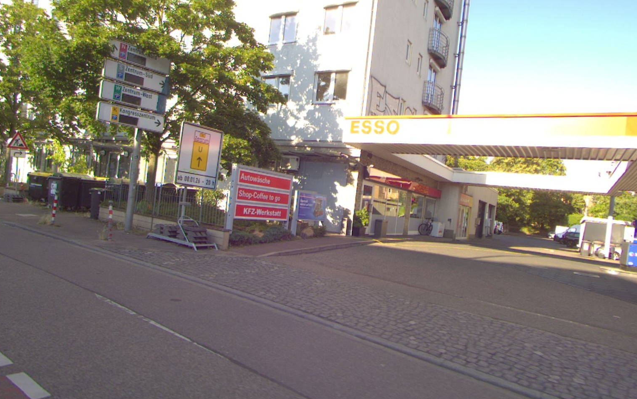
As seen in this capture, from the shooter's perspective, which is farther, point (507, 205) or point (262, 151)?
point (507, 205)

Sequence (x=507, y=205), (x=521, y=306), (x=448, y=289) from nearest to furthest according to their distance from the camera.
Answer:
(x=521, y=306) < (x=448, y=289) < (x=507, y=205)

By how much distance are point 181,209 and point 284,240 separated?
4668 mm

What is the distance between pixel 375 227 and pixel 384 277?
359 inches

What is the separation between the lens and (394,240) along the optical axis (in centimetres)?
1751

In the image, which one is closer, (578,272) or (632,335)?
(632,335)

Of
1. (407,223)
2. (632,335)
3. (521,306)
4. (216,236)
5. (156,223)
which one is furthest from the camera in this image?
(407,223)

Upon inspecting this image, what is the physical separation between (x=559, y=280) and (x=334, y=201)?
28.0 ft

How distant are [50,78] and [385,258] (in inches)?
427

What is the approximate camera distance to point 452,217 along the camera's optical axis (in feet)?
85.9

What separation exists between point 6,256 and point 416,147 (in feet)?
38.8

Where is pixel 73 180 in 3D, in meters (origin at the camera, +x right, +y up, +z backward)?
(-9.63, 0.70, -16.39)

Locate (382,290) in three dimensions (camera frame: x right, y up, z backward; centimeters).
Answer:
(123, -166, -785)

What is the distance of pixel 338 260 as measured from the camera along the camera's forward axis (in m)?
11.3

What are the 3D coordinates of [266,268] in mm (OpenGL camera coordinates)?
(-1088, -1412, -8766)

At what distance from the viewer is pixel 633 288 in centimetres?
1184

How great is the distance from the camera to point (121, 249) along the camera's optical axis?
30.5 feet

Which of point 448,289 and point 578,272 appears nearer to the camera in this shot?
point 448,289

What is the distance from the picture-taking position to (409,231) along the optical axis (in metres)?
22.4

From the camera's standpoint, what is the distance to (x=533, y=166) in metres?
71.8

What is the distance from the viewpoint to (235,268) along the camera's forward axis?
28.0ft

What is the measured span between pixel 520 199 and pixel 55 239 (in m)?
76.4

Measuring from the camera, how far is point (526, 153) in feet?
44.2
